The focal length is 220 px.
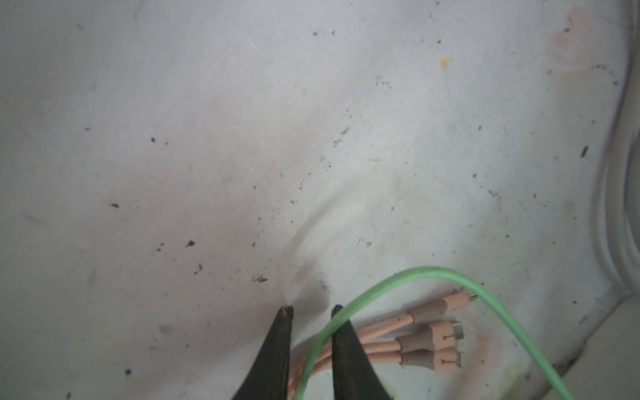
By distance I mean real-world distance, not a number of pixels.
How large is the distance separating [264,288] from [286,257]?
0.016 m

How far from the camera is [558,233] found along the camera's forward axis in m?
0.133

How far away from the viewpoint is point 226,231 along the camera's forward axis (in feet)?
0.300

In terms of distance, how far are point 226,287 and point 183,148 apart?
0.055 metres

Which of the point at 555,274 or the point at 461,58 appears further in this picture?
the point at 555,274

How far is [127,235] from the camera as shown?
3.29 inches

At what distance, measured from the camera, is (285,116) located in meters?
0.093

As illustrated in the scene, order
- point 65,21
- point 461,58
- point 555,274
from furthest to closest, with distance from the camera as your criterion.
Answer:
point 555,274, point 461,58, point 65,21

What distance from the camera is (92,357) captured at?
0.084 m

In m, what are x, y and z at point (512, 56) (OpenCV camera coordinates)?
(0.105, -0.066, 0.117)

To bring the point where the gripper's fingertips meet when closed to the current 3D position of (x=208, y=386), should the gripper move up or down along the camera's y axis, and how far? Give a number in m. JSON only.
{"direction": "down", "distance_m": 0.025}

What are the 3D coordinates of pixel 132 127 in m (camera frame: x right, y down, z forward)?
(-0.065, -0.022, 0.082)

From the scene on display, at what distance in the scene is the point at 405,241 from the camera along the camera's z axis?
11.0 centimetres

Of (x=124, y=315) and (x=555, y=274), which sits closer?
(x=124, y=315)

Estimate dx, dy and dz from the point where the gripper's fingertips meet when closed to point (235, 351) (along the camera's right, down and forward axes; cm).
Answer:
(-3.2, 1.2, 0.1)

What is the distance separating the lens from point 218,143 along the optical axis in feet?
0.290

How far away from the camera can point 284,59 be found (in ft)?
0.301

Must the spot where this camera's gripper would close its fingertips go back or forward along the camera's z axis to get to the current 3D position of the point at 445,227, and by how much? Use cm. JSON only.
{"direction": "forward", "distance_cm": 2.1}

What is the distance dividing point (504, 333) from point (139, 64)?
0.215 m

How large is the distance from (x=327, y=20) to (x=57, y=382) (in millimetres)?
166

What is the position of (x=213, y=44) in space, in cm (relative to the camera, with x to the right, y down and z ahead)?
(-3.7, -5.3, 8.6)

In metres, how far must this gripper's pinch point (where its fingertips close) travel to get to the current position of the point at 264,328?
0.020

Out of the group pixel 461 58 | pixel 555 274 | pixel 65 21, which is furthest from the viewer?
pixel 555 274

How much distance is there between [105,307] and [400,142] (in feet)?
0.445

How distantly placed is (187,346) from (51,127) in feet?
0.293

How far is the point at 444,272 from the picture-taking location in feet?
0.383

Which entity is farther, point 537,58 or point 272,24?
point 537,58
